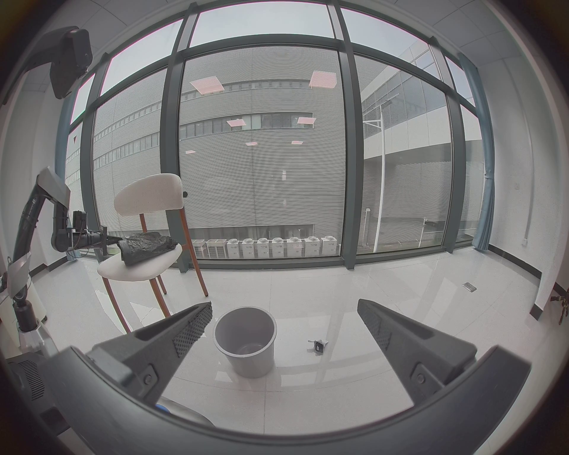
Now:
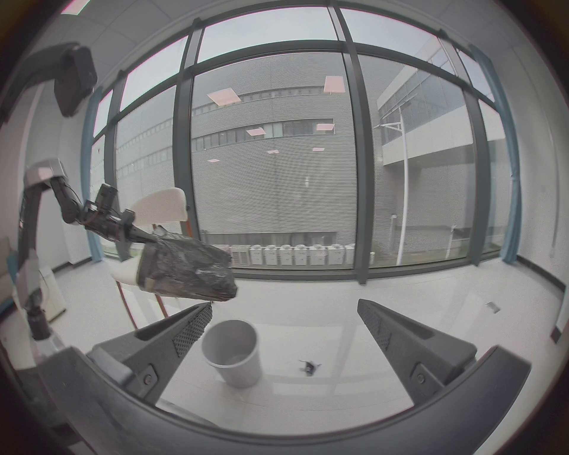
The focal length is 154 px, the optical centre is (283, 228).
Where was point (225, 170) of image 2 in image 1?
[199, 161]
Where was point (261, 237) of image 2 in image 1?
[237, 230]
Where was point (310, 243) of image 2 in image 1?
[287, 236]
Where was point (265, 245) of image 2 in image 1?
[242, 239]
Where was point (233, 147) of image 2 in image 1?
[210, 136]
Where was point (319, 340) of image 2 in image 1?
[314, 326]
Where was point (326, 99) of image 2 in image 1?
[307, 93]
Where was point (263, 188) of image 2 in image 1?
[241, 180]
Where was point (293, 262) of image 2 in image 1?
[270, 255]
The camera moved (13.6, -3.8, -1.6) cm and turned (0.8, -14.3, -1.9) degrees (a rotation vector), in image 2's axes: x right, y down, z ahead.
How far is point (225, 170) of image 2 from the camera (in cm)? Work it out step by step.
In image 1: (199, 161)
Lens distortion: too large to triangulate
Estimated depth ≈ 118.8 cm
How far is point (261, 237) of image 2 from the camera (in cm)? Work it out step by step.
In image 1: (237, 230)
Lens distortion: small
Without the rotation = (237, 230) rotated by (-0.8, 14.3, 1.9) degrees = (277, 231)
Disparity in x = 277 - 261 = 16 px
Pixels from centre = 277 - 283 = -6 px
Depth = (focal length * move right - pixels from centre * move ahead) / disparity = (154 * 13.6 - (-6) * (-1.6)) / 16 = (2094.4 - 9.6) / 16 = 2084.8 / 16 = 130.3 cm
